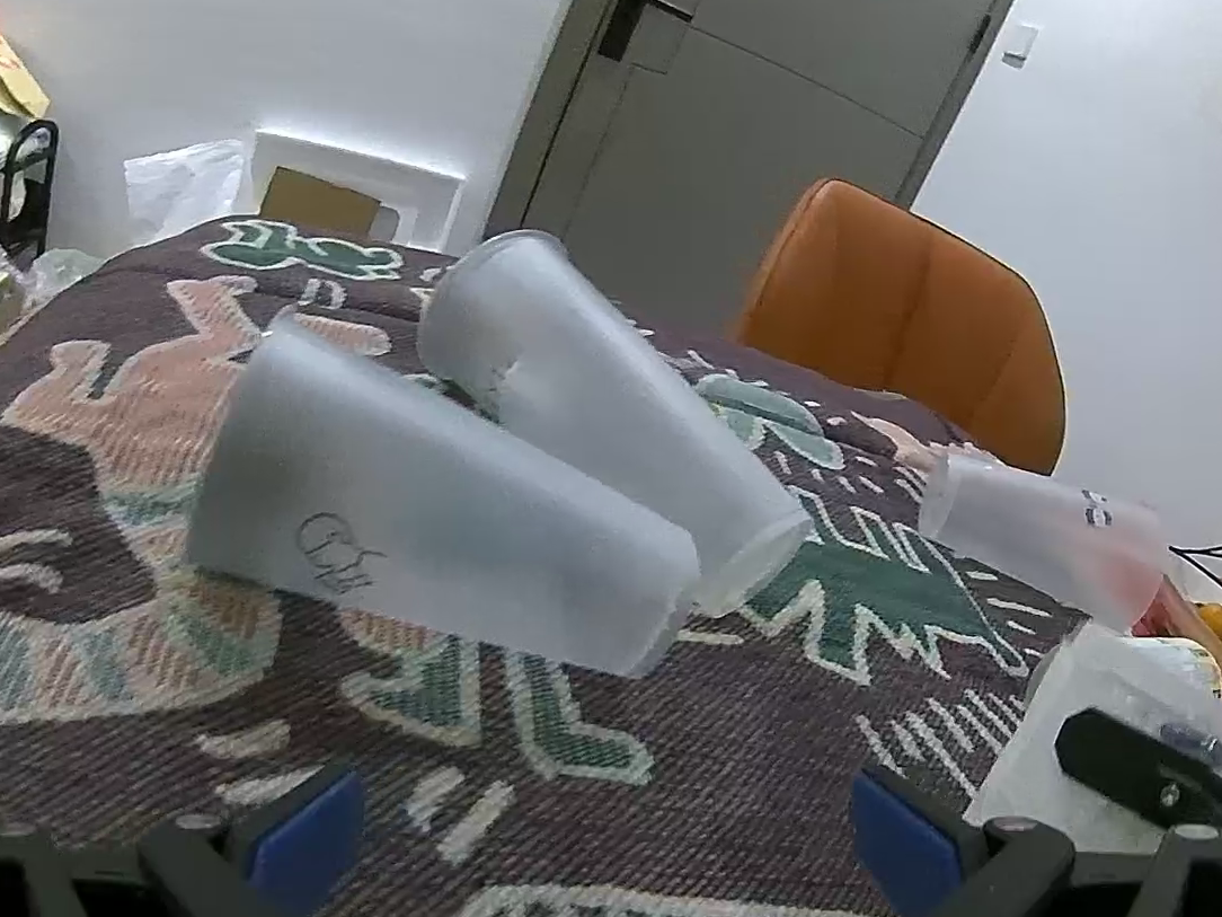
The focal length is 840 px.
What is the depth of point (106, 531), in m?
0.237
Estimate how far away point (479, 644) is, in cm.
27.0
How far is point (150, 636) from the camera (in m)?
0.214
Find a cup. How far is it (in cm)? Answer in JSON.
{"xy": [351, 487], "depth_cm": 21.6}
